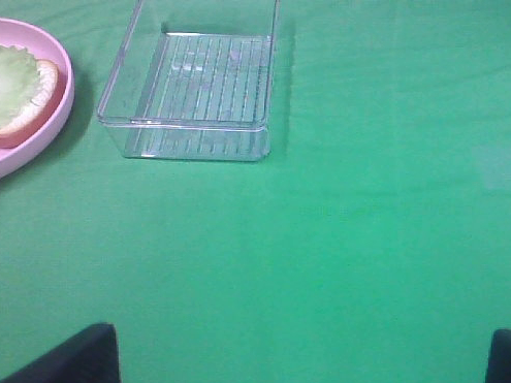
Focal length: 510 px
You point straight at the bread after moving 0.216 m left and 0.008 m up.
